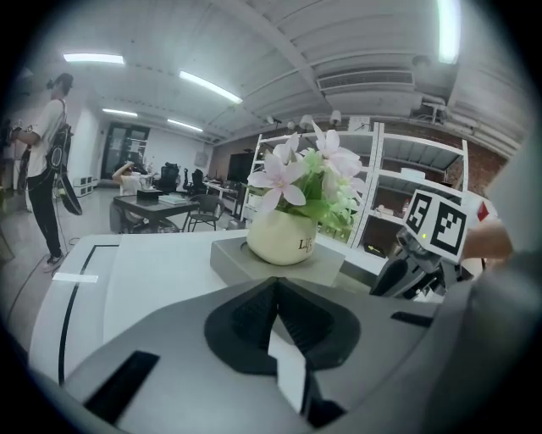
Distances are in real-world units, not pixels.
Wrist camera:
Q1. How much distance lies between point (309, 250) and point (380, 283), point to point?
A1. About 14 cm.

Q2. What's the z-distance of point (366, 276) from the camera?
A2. About 25 cm.

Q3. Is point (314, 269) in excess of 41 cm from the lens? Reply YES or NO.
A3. NO.

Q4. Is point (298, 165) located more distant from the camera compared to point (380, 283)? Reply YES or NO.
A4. NO.

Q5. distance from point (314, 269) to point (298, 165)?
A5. About 16 cm.

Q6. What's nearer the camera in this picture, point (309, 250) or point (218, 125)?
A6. Point (309, 250).

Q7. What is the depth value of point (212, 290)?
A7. About 16 cm.

